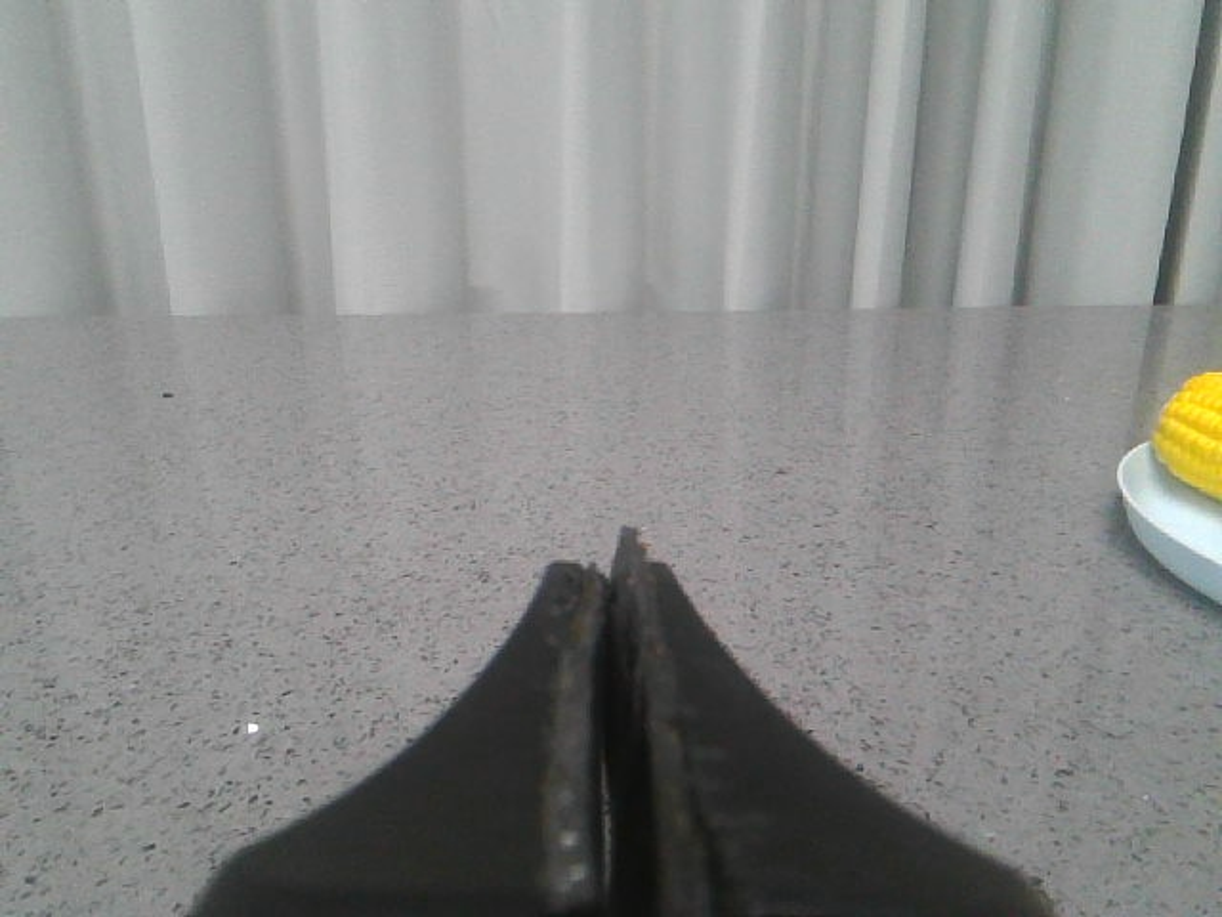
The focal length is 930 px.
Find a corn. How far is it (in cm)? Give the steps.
Position in the image: (1190, 425)
Edges: (1187, 381), (1187, 484)
Size in the image = 484 - 381 = 103 px
Actual size ≈ 4.4 cm
Depth = focal length * actual size / size in the image = 930 * 4.4 / 103 = 39.7 cm
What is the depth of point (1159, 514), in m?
0.369
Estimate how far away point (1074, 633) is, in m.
0.302
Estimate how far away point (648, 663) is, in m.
0.092
